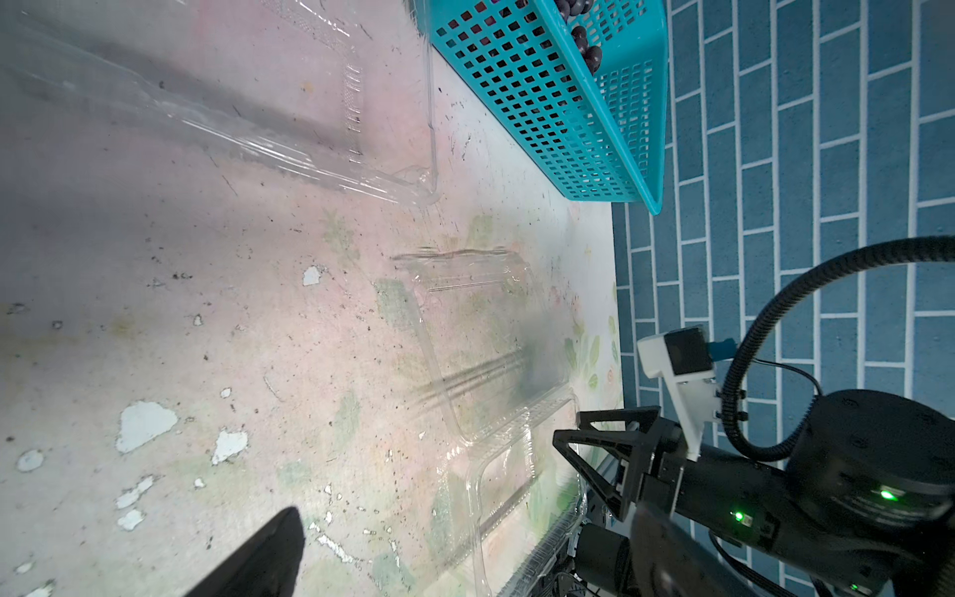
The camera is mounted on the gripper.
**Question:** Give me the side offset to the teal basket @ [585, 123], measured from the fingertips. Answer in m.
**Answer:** Right: 0.102 meters.

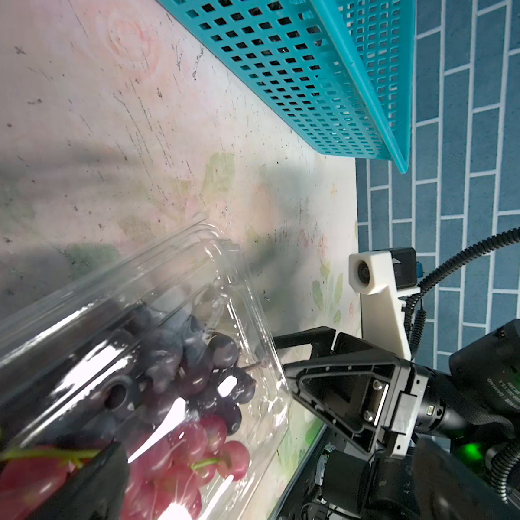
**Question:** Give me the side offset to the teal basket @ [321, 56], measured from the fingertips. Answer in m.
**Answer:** Right: 0.032 meters.

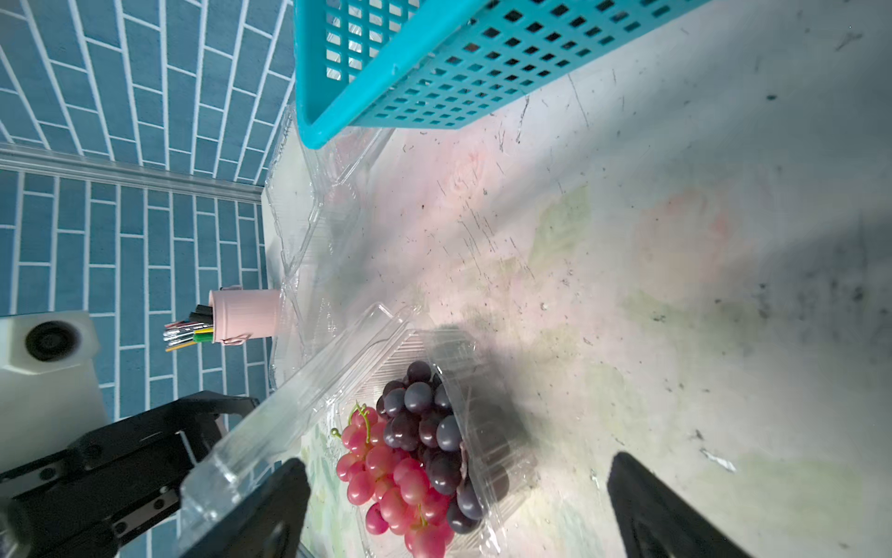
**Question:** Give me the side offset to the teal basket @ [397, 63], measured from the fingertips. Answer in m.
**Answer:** Left: 0.020 meters.

